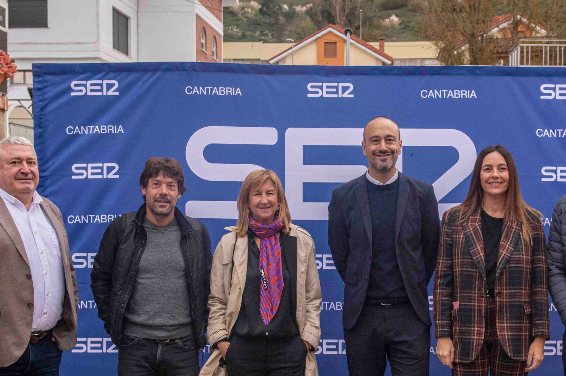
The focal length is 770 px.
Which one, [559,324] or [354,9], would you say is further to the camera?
[354,9]

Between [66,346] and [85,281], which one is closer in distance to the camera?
[66,346]

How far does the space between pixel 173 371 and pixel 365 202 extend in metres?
1.26

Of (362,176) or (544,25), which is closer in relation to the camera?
(362,176)

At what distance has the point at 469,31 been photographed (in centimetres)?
2430

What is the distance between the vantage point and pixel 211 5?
38.5 meters

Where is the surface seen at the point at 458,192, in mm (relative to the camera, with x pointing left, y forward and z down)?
(-1018, 4403, 23)

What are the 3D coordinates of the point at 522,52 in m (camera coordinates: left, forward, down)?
(-6.10, 19.48, -3.48)

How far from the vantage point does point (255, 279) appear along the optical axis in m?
3.78

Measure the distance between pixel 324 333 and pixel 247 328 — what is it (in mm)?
790

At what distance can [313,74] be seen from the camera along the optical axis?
4.51m

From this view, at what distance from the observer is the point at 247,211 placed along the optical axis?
3.87 m

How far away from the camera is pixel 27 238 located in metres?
3.73

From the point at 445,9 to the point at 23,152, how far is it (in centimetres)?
2318

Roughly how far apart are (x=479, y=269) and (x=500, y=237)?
19 centimetres

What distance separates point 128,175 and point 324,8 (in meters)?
71.0

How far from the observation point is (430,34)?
27100 millimetres

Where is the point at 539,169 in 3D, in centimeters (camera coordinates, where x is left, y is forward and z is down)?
(-149, 437, -11)

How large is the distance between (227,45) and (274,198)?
60.7m

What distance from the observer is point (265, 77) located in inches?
179

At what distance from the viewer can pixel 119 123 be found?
4.60 meters

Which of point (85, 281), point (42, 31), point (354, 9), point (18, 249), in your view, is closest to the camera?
point (18, 249)

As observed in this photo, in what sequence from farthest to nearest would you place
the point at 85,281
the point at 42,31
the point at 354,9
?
1. the point at 354,9
2. the point at 42,31
3. the point at 85,281
